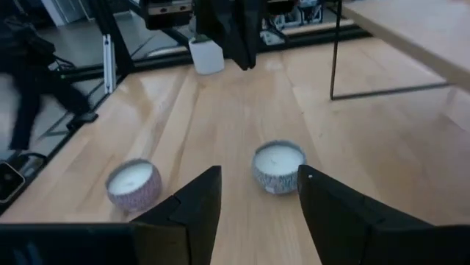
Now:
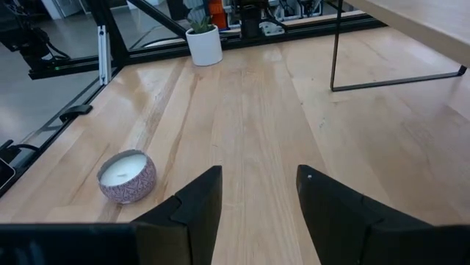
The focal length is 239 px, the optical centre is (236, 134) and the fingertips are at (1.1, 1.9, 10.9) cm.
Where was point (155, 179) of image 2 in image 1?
[160, 187]
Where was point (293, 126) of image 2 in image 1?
[294, 135]
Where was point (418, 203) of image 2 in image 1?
[416, 209]
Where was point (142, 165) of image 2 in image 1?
[148, 173]
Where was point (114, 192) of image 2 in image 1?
[122, 200]
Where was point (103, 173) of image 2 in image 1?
[111, 181]
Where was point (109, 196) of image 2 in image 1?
[117, 204]
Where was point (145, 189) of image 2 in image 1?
[151, 197]
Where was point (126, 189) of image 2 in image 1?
[133, 197]
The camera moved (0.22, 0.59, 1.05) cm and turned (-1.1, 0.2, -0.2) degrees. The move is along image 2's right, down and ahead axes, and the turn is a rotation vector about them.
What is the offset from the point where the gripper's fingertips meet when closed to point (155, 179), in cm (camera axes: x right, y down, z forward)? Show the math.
Match in image 1: (160, 187)
Lens distortion: small
Without the rotation = (160, 187) rotated by (1.1, -0.2, 0.2) degrees = (159, 182)
Parallax in x = 159 − 155 = 4 px, too small to triangulate
Depth ≈ 28.4 cm
Right of the camera = (x − centre x) × depth ÷ focal length = (155 − 236) × 28.4 ÷ 239 = -9.6 cm
Down from the camera = (y − centre y) × depth ÷ focal length = (179 − 134) × 28.4 ÷ 239 = 5.3 cm
Offset = (right, down, depth) − fingertips = (-9.6, 5.3, 28.4) − (1.1, 1.9, 10.9) = (-10.7, 3.4, 17.5) cm
Between the fingers? no
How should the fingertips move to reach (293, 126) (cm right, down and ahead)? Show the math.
Match in image 1: (294, 135)
Lens distortion: small
Without the rotation = (294, 135) rotated by (1.1, -0.2, 0.2) degrees = (293, 131)
Parallax in y = 131 − 126 = 5 px, too small to triangulate
Depth ≈ 33.3 cm
Right of the camera = (x − centre x) × depth ÷ focal length = (293 − 236) × 33.3 ÷ 239 = 7.9 cm
Down from the camera = (y − centre y) × depth ÷ focal length = (126 − 134) × 33.3 ÷ 239 = -1.1 cm
Offset = (right, down, depth) − fingertips = (7.9, -1.1, 33.3) − (1.1, 1.9, 10.9) = (6.8, -3.0, 22.4) cm
Between the fingers? no
